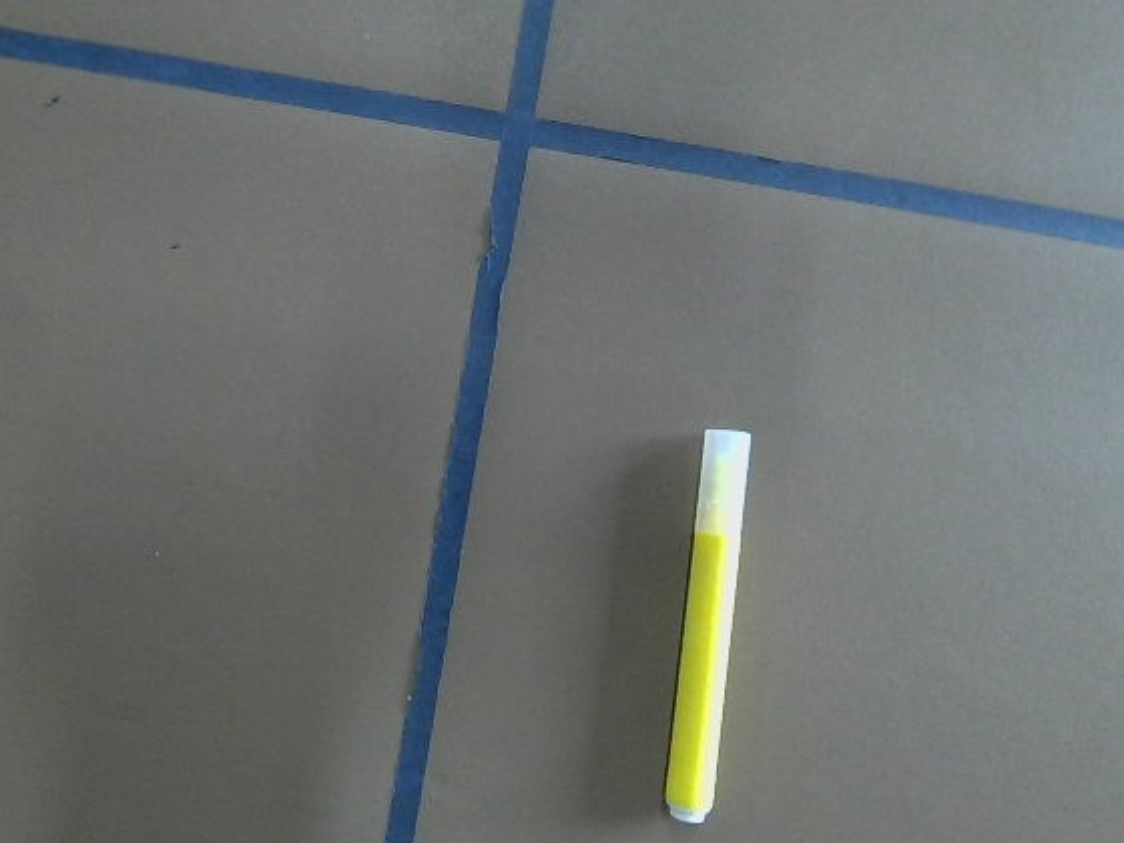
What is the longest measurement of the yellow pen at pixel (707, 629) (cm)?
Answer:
My estimate is 13 cm.
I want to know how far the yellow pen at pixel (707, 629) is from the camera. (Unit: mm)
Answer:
It's 315 mm away.
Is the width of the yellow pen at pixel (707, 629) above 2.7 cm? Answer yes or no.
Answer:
no
